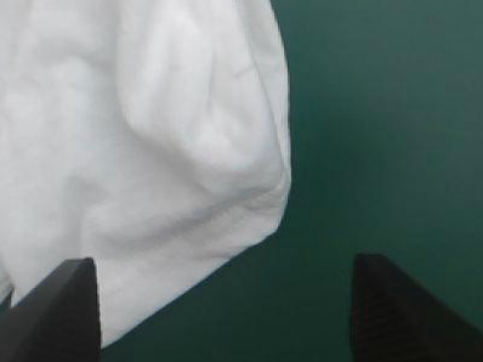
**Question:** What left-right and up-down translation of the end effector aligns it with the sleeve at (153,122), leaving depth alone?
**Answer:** 1.8 centimeters to the left, 1.7 centimeters up

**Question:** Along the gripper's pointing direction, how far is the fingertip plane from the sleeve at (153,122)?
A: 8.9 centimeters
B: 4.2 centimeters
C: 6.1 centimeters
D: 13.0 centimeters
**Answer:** C

